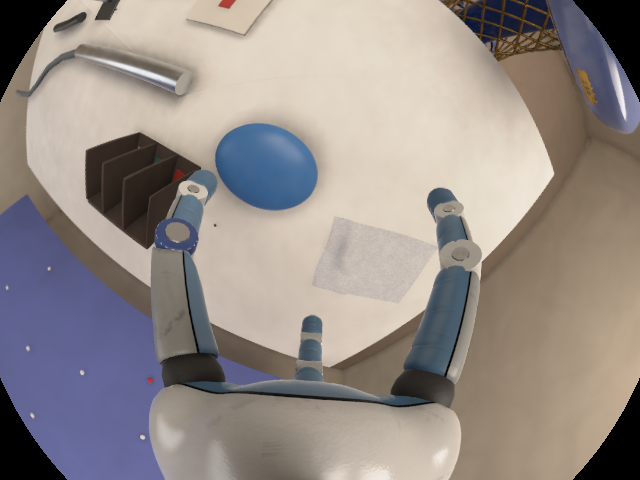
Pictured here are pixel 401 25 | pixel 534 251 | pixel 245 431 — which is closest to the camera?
pixel 245 431

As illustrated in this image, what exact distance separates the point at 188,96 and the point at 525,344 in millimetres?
1975

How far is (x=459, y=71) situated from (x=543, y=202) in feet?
5.78

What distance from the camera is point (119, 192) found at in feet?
0.81

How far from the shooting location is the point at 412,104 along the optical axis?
259 millimetres

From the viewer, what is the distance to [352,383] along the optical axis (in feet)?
6.87

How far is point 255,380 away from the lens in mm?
861

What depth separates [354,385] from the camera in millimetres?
2046

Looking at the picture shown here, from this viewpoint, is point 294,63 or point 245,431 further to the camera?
point 294,63

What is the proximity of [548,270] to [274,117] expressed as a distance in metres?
1.88

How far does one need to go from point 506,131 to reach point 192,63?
0.58 meters

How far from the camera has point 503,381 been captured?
80.2cm

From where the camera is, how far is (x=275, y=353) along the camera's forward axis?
2.08 metres

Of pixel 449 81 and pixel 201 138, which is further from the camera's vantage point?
pixel 201 138

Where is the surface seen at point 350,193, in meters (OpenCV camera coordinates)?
(0.052, -0.079, 0.350)

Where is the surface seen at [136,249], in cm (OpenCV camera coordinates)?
(-53.5, 2.8, 44.7)

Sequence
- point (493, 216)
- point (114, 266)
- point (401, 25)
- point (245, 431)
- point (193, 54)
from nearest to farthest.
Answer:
point (245, 431) < point (401, 25) < point (193, 54) < point (493, 216) < point (114, 266)

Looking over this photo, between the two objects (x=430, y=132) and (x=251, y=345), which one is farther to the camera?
(x=251, y=345)

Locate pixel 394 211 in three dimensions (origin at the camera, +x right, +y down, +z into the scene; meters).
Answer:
(0.136, -0.052, 0.364)

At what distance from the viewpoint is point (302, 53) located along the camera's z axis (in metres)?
0.22

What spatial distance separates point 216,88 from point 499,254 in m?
1.97

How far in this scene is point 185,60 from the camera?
0.21 meters

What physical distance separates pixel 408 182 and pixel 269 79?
28.4cm
